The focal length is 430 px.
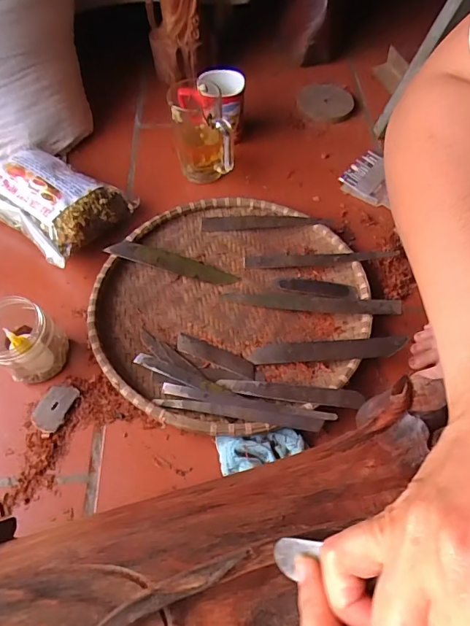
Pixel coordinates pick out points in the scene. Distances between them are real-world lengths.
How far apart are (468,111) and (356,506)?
0.218m

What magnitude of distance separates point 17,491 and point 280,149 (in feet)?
2.020

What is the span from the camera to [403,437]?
0.256 metres

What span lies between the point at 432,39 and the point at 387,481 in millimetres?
613

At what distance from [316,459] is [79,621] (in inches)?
5.89

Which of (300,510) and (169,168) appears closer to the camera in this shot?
(300,510)

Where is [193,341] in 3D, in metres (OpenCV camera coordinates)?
(-0.051, 0.035, 0.528)

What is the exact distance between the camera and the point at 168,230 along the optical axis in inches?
24.49

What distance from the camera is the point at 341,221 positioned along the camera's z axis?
24.83 inches

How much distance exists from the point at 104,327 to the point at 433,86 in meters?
0.420

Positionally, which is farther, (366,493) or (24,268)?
(24,268)

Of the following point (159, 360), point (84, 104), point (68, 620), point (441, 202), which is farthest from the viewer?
point (84, 104)

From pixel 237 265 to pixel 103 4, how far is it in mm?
623

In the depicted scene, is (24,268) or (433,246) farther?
(24,268)

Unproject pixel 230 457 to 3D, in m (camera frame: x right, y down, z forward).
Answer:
(-0.005, 0.144, 0.435)

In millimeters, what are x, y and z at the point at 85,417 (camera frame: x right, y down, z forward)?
(-168, 118, 489)

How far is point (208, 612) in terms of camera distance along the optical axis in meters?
0.195

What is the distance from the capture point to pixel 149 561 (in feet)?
0.680

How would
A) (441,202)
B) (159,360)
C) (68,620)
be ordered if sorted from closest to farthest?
1. (68,620)
2. (441,202)
3. (159,360)

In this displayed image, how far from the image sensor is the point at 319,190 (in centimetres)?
66.1

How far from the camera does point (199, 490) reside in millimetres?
255

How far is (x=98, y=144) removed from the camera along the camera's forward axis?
0.750 metres

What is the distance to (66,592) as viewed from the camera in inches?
7.78
